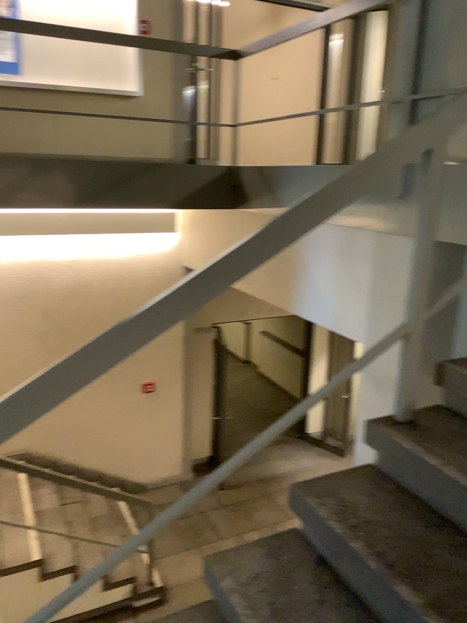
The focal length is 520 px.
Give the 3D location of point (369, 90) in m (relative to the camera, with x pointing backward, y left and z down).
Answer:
(-2.74, -0.73, -1.14)

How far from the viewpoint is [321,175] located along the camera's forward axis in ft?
10.6

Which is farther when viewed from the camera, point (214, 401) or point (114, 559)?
point (114, 559)

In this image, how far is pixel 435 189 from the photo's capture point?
2539mm

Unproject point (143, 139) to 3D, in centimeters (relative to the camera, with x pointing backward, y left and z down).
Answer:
(-405, 70, -130)

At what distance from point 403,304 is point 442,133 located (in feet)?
5.58

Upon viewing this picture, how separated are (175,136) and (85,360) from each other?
11.1 ft

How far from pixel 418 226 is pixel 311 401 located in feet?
4.79

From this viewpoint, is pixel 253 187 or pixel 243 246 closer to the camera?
pixel 243 246

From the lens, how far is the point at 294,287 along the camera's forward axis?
14.0 feet

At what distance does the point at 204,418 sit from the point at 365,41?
2.43 m

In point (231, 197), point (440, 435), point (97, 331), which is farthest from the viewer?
point (231, 197)

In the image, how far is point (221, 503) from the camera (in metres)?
1.70

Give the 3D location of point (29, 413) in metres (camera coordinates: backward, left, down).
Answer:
(-1.15, 0.45, 0.24)

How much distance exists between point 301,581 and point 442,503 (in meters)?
0.45

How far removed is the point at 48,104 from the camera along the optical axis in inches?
144

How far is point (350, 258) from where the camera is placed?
3.43 m

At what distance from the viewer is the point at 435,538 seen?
4.51 feet

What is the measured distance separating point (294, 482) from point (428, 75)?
6.73ft

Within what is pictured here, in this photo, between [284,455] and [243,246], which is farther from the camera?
[284,455]

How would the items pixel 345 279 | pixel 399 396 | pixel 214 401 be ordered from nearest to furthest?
pixel 214 401 < pixel 399 396 < pixel 345 279

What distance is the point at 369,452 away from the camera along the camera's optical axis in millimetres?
1760

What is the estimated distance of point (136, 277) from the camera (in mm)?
1326
